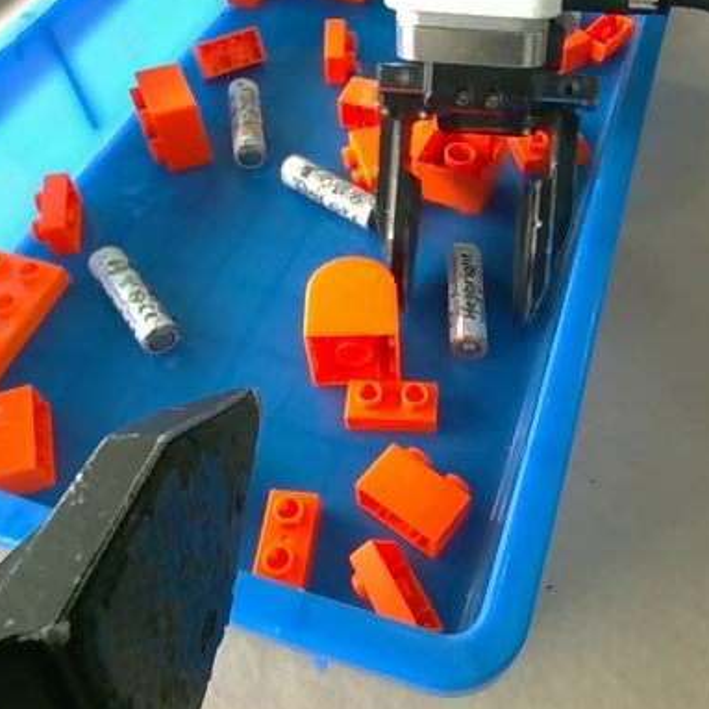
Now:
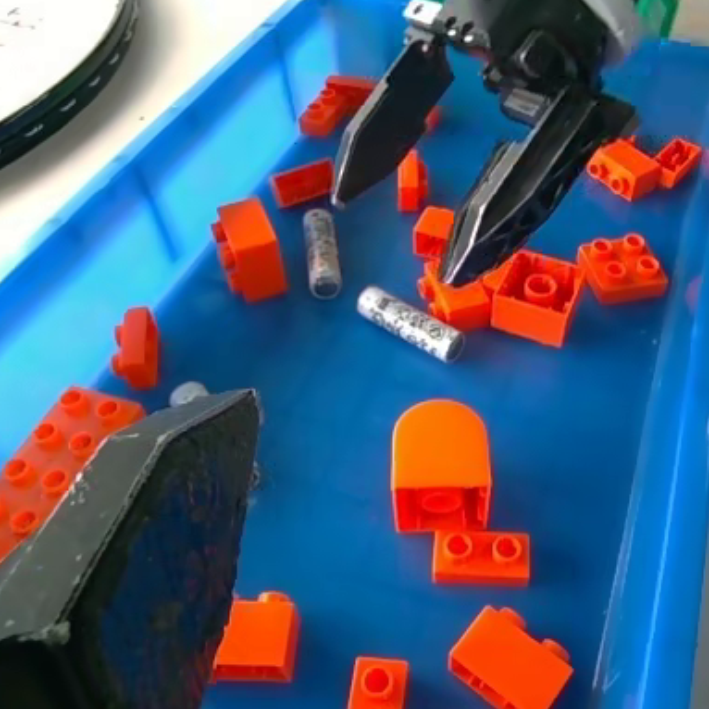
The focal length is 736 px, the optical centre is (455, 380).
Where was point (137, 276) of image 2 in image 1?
[56, 142]
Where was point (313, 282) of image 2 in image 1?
[237, 150]
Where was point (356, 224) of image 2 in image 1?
[281, 94]
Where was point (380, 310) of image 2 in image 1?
[303, 178]
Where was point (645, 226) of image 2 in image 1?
hidden
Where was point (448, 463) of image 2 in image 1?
[357, 312]
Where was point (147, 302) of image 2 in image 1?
[66, 168]
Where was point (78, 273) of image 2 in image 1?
out of view
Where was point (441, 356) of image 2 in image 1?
[362, 223]
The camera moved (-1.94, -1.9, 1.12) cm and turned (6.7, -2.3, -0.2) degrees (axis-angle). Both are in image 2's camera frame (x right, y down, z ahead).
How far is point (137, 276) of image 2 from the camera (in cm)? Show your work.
Match in image 1: (56, 142)
Lens distortion: too large to triangulate
Depth by eye: about 28.4 cm
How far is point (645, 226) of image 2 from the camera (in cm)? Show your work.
Match in image 1: hidden, so can't triangulate
Depth by eye: about 32.7 cm
